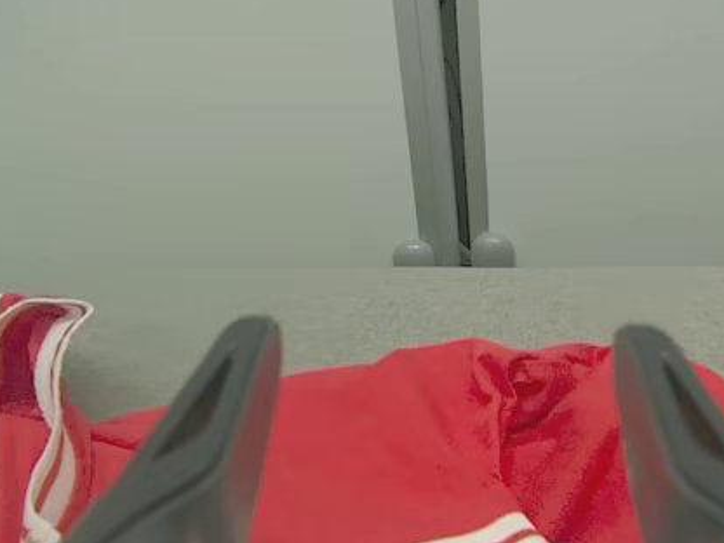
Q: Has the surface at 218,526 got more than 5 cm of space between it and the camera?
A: yes
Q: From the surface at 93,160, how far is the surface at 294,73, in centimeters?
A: 21.8 cm
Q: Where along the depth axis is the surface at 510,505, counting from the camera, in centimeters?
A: 25.0 cm
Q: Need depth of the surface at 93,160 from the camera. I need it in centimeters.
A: 81.3 cm
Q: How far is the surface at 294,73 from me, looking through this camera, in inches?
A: 28.5 in
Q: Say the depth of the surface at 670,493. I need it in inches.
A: 3.1 in
